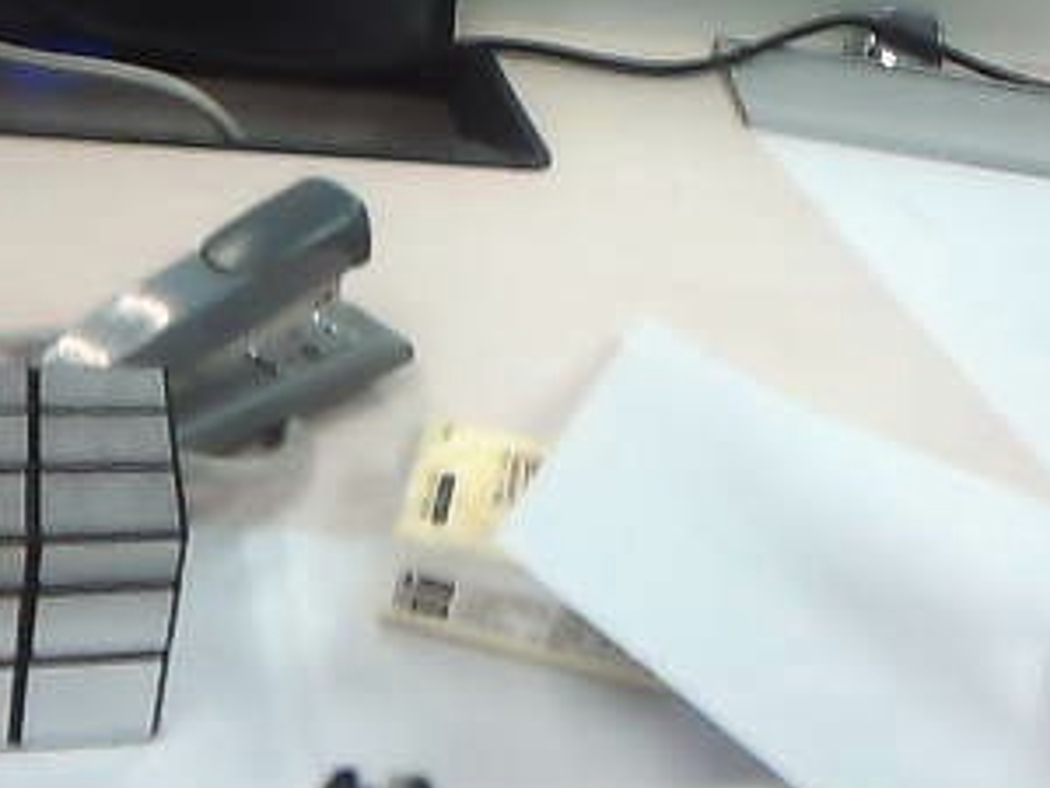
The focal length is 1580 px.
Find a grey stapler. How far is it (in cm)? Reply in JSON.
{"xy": [250, 327], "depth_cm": 41.6}
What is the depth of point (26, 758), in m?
0.330
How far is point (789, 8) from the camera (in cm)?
79.2
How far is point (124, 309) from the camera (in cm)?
40.1
